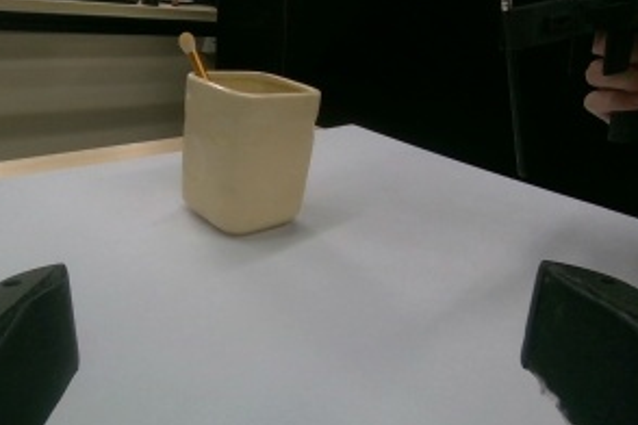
Given a 7 cm finger opening, is the cream square cup at [250, 109] narrow enough?
a) No
b) Yes
a)
with the cream square cup at [250, 109] as reference, is the brush at [185, 40] up or down in the image
a) down
b) up
b)
Left or right: in which direction does the brush at [185, 40] need to move to be horizontally centred, with the camera kept still?
a) left
b) right
b)
